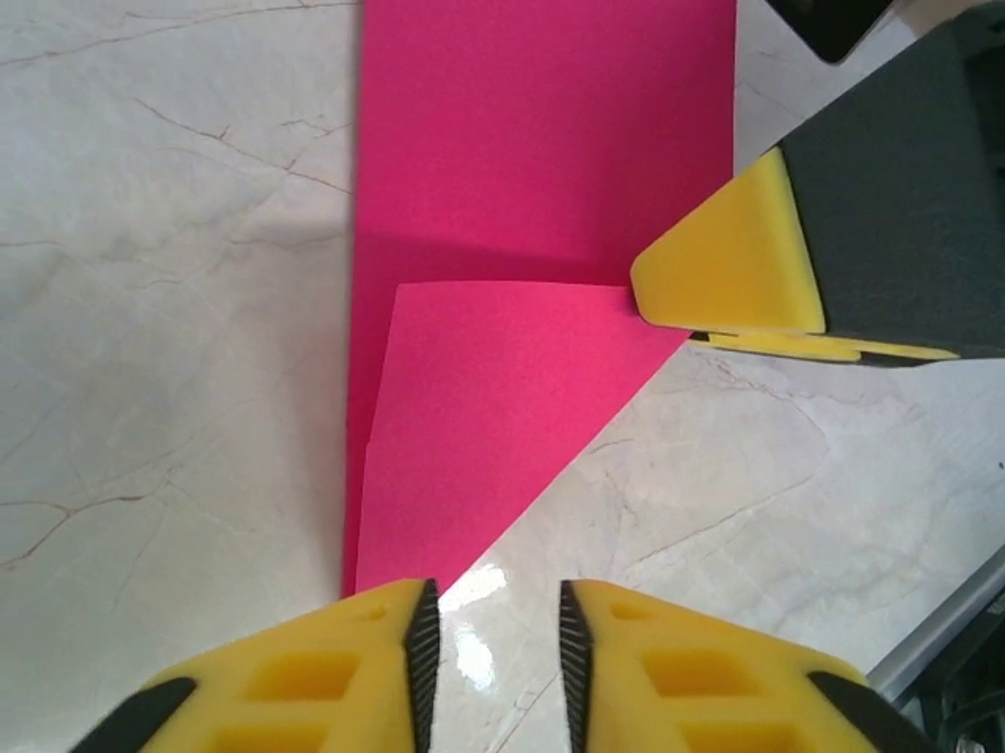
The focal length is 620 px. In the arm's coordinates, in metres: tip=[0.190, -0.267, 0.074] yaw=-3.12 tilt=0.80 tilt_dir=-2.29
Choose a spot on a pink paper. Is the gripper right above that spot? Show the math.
Pink paper: at (507, 372)
Where the gripper would land: (350, 554)
Error right in the picture ≈ 0.034 m
Error up in the picture ≈ 0.042 m
Picture right, in the arm's axes = (cos(yaw), sin(yaw)) = (cos(-3.12), sin(-3.12)) = (-1.000, -0.022)
Picture up, in the arm's axes = (-sin(yaw), cos(yaw)) = (0.022, -1.000)
Move = error right × picture right + error up × picture up = 0.034 × (-1.000, -0.022) + 0.042 × (0.022, -1.000) = (-0.033, -0.043) m
New position = tip + move = (0.190, -0.267) + (-0.033, -0.043) = (0.157, -0.310) m
Length of the move = √((-0.033)² + (-0.043)²) = 0.054 m
Lined up (within 0.02 m)? 0.054 ≥ 0.02, so no
